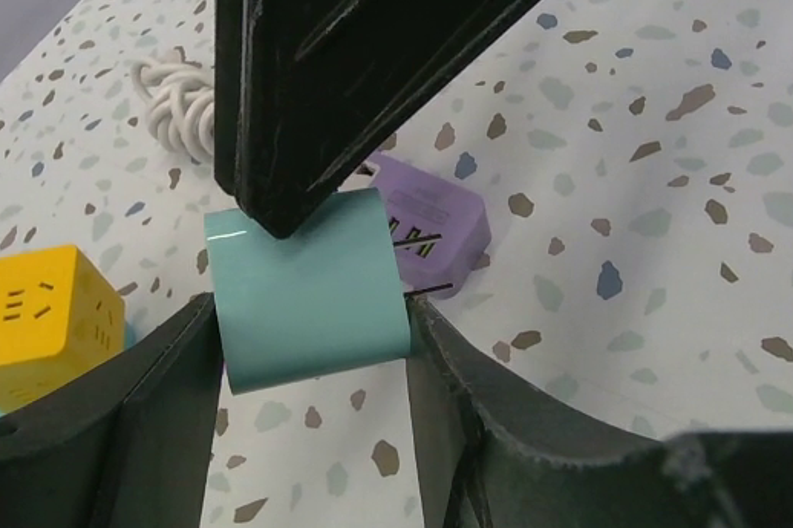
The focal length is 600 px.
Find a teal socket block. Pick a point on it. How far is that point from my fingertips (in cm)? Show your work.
Where the fingertips would meet: pixel (315, 308), depth ≈ 14.8 cm
Teal socket block: pixel (310, 303), depth ≈ 12.9 cm
Forward = object depth - fingertip depth = 12.9 - 14.8 = -1.9 cm
Right of the fingertips ≈ 0.0 cm
Down from the fingertips ≈ -0.4 cm
Total distance = √(forward² + right² + down²) = √((-1.9)² + 0.0² + (-0.4)²) = 1.9 cm
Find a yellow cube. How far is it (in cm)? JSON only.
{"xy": [37, 319], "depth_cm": 26.5}
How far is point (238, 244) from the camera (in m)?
0.132
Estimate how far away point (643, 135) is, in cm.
31.4
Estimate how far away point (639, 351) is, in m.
0.258
